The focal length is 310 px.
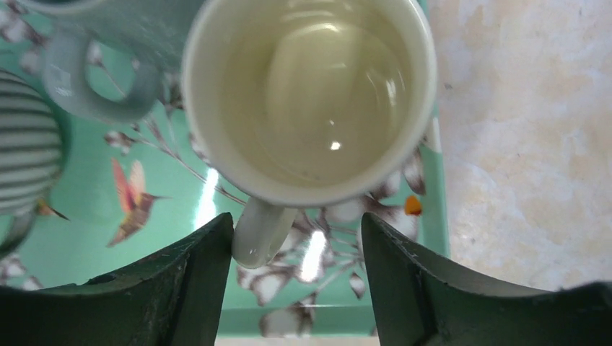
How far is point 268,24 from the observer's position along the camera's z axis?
12.7 centimetres

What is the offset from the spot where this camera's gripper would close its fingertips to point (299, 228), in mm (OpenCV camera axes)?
(0, 14, 54)

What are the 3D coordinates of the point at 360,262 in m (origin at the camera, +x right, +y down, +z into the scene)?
(0.034, 0.056, 0.198)

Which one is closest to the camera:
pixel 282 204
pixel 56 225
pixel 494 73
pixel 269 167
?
pixel 282 204

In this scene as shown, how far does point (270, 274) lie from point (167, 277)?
5.62 inches

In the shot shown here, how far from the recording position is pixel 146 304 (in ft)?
0.210

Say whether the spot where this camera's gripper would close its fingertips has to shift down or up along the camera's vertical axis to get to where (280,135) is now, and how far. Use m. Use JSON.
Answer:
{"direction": "up", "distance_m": 0.038}

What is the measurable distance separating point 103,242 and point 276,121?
7.29 inches

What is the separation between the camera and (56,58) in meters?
0.133

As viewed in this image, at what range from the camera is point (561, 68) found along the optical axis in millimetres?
168

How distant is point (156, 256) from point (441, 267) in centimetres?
8.0

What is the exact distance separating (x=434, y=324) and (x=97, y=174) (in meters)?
0.245

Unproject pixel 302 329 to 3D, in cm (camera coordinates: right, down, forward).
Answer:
(-0.3, 9.9, 19.8)

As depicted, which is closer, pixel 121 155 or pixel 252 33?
pixel 252 33

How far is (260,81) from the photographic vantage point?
0.137 meters

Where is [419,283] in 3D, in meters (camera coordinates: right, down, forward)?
(0.028, 0.027, 0.076)

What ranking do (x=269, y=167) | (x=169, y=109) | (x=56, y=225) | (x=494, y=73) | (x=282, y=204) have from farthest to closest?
1. (x=56, y=225)
2. (x=169, y=109)
3. (x=494, y=73)
4. (x=269, y=167)
5. (x=282, y=204)

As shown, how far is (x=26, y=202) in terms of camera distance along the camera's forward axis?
0.207 m

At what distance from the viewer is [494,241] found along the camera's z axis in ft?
0.609

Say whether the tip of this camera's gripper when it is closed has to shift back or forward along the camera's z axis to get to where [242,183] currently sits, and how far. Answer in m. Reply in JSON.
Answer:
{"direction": "back", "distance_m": 0.036}

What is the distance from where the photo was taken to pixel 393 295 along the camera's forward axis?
0.097 m

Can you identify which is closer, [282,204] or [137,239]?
[282,204]

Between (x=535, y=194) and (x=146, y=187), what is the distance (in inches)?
9.84

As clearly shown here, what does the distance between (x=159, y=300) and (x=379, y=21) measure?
0.367 feet

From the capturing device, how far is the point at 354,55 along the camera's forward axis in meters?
0.129

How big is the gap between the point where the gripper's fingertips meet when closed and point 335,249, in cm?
6.2

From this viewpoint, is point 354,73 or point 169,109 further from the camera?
point 169,109
